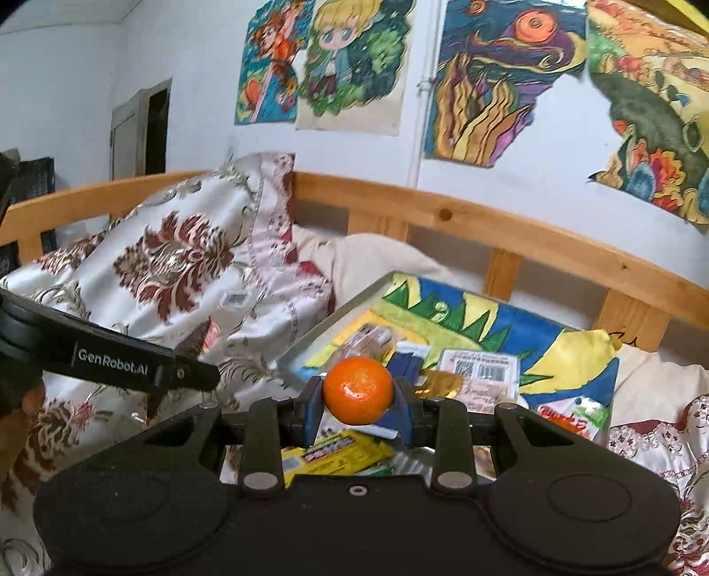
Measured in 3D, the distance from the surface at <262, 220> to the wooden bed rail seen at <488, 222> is 364mm.
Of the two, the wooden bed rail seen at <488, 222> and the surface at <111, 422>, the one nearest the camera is the surface at <111, 422>.
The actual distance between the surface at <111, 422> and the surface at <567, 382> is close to 499mm.
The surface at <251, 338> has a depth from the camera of 372mm.
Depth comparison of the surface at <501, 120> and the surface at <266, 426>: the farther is the surface at <501, 120>.
